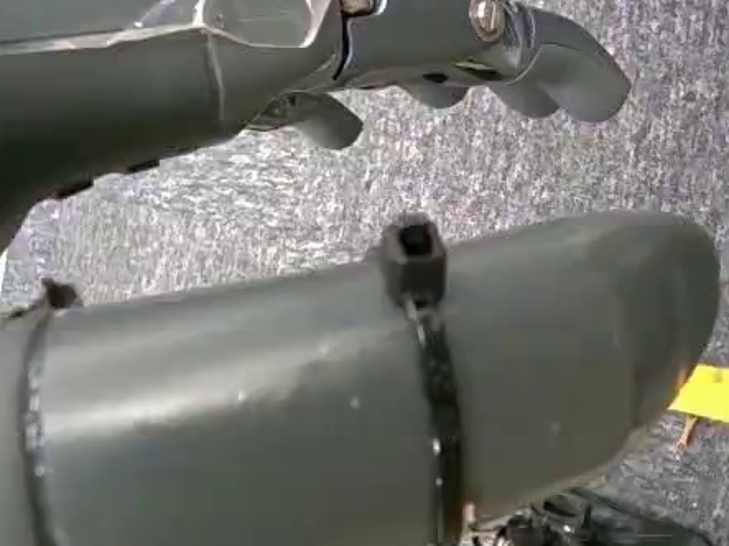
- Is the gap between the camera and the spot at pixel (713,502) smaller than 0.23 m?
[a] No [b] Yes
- a
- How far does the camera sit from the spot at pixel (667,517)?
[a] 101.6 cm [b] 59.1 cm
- b
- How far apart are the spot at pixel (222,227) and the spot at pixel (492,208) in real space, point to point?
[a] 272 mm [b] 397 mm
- b
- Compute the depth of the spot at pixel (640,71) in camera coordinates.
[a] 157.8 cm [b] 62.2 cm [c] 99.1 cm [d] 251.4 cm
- b
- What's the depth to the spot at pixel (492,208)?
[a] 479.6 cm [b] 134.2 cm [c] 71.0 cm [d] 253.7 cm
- c
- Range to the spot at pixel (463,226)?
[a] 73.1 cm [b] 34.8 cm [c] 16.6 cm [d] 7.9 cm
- a
